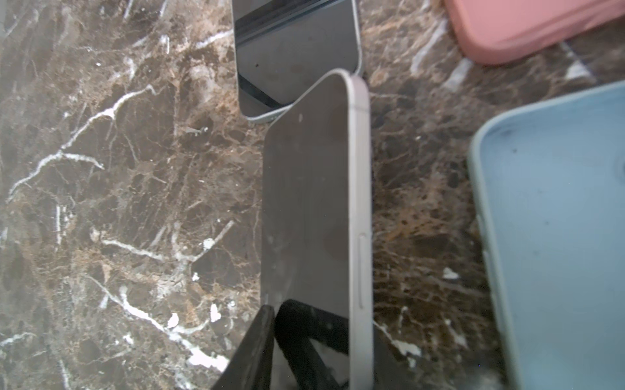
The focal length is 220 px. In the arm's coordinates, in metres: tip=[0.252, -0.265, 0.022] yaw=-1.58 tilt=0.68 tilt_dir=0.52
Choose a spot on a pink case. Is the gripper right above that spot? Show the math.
Pink case: at (502, 29)
Where the gripper would land: (307, 321)
Gap right in the image ≈ 0.076 m
Gap up in the image ≈ 0.106 m
Image right, in the arm's axes = (cos(yaw), sin(yaw)) = (cos(-1.58), sin(-1.58)) = (-0.009, -1.000)
Image up, in the arm's axes = (-sin(yaw), cos(yaw)) = (1.000, -0.009)
Move = gap right × image right + gap up × image up = 0.076 × (-0.009, -1.000) + 0.106 × (1.000, -0.009) = (0.105, -0.077) m
Goal = tip + move = (0.252, -0.265) + (0.105, -0.077) = (0.357, -0.342) m
Length of the move = √(0.105² + (-0.077)²) = 0.130 m
Lined up (within 0.02 m)? 0.130 ≥ 0.02, so no
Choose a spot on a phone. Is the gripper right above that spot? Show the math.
Phone: at (296, 38)
Where the gripper would land: (307, 321)
Gap right in the image ≈ -0.007 m
Gap up in the image ≈ 0.127 m
Image right, in the arm's axes = (cos(yaw), sin(yaw)) = (cos(-1.58), sin(-1.58)) = (-0.009, -1.000)
Image up, in the arm's axes = (-sin(yaw), cos(yaw)) = (1.000, -0.009)
Move = gap right × image right + gap up × image up = -0.007 × (-0.009, -1.000) + 0.127 × (1.000, -0.009) = (0.127, 0.006) m
Goal = tip + move = (0.252, -0.265) + (0.127, 0.006) = (0.379, -0.259) m
Length of the move = √(0.127² + 0.006²) = 0.127 m
Lined up (within 0.02 m)? 0.127 ≥ 0.02, so no
